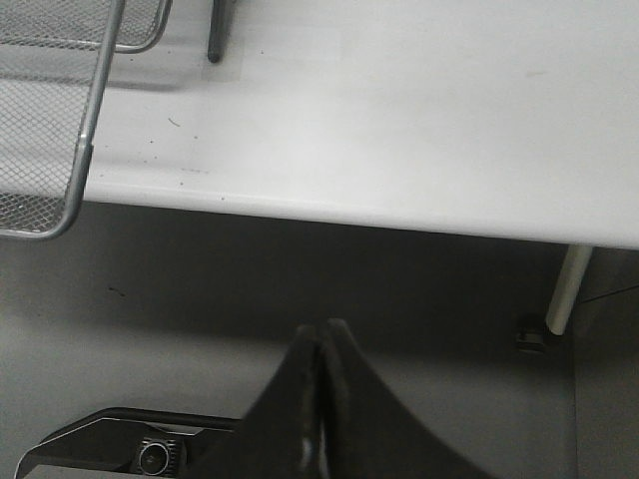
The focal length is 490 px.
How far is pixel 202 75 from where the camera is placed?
38.0 cm

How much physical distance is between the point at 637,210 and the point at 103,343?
102.7 cm

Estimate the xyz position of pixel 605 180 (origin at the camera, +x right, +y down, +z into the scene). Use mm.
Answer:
(203, -34, 349)

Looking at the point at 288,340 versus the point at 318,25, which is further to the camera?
the point at 288,340

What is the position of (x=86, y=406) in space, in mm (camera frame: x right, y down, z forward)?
(-477, 371, 1029)

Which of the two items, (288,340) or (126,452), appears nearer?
(126,452)

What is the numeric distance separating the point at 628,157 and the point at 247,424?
14.67 inches

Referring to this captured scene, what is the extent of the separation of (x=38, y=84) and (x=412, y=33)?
29.2cm

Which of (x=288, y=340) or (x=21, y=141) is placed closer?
(x=21, y=141)

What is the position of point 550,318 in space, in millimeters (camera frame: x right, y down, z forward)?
(477, 185, 1010)

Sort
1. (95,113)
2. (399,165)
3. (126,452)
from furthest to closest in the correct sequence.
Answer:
(126,452), (399,165), (95,113)

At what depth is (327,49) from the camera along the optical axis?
1.262ft

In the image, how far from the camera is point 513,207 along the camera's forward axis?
0.345 meters

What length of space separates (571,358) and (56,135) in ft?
3.388

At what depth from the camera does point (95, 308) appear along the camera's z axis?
1.088 metres

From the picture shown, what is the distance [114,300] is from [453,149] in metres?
0.939

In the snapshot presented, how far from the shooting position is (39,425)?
101.9cm

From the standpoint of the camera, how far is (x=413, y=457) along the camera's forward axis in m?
0.063

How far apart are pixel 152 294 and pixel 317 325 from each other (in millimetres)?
371

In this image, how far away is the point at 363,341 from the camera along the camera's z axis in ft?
3.438

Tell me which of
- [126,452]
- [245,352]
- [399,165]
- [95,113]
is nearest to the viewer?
[95,113]

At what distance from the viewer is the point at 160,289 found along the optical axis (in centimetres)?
109.3

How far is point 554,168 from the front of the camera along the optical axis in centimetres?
35.2
